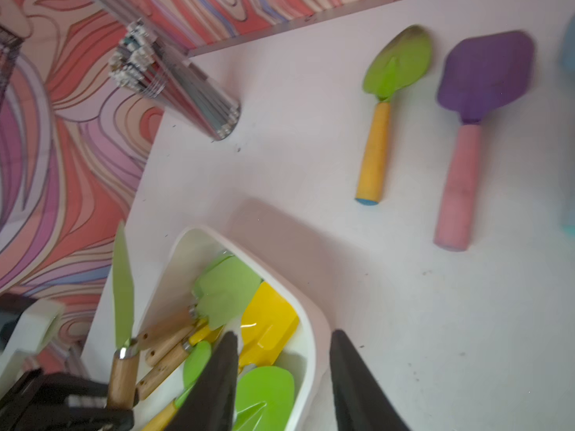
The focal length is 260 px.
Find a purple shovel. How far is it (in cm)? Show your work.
Position in the image: (489, 63)
Edge pixels: (442, 247), (496, 34)
Span in pixels = sqrt((496 - 442)^2 + (247 - 34)^2) = 220 px
Physical span ≈ 20.2 cm
Depth = focal length * physical span / span in pixels = 260 * 20.2 / 220 = 23.9 cm
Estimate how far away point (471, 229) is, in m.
0.232
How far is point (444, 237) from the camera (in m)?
0.223
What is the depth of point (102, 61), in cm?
58.1
